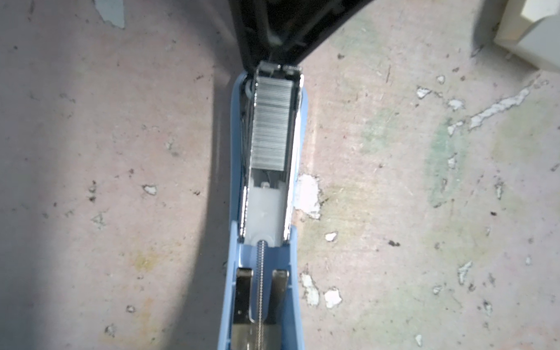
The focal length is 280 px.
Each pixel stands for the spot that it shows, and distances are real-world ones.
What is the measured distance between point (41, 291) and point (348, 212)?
0.397 feet

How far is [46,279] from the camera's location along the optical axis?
3.59 inches

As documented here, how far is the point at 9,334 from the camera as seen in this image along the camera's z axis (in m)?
0.087

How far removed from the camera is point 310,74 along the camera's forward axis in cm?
11.8

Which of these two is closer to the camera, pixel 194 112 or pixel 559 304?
pixel 194 112

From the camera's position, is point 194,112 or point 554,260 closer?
point 194,112

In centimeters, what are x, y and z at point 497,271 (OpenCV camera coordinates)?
(10.0, 4.2, 13.1)

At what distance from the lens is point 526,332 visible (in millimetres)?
133

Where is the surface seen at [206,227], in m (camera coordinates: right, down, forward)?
(-0.029, 0.020, 0.105)

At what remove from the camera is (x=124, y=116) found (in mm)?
101

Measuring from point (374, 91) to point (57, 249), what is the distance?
0.442 feet

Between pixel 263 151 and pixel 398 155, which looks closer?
pixel 263 151

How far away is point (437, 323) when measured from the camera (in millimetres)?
124

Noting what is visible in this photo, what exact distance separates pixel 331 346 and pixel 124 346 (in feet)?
0.276

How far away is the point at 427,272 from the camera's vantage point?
12.4cm

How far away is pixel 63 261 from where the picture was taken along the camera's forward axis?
0.093 metres

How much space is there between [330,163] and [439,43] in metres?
0.066

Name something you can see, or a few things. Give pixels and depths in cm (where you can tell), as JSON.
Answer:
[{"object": "staples", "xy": [273, 121]}, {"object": "blue stapler", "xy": [261, 292], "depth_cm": 8.5}]
